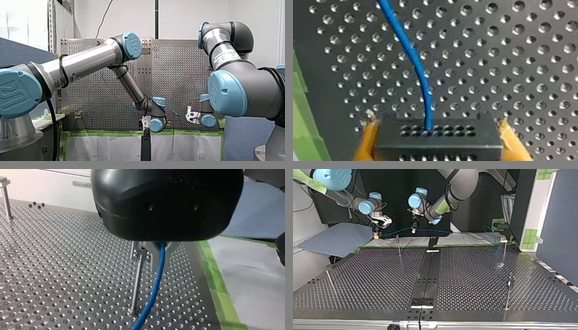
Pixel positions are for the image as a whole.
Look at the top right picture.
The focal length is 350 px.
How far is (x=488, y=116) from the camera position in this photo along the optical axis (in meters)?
0.128

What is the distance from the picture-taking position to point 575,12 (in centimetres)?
27.1

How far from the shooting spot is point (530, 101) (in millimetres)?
326

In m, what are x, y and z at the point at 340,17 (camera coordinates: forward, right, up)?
(0.302, -0.082, 0.055)

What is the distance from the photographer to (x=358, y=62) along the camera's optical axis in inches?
12.90

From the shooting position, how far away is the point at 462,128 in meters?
0.122

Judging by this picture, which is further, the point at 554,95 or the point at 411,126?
the point at 554,95

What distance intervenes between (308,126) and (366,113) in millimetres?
75

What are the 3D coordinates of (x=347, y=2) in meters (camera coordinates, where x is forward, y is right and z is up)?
(0.293, -0.073, 0.065)

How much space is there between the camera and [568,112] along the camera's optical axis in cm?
32.7

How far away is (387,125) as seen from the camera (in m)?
0.123

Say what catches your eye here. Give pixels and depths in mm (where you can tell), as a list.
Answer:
- dark grey connector [438,138]: 115 mm
- blue cable [391,18]

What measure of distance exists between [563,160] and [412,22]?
0.695 ft

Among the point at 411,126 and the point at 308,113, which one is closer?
the point at 411,126

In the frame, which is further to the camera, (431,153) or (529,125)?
(529,125)

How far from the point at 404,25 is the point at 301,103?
153 millimetres

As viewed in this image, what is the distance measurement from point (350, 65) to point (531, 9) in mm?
170

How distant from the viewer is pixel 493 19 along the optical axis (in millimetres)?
283
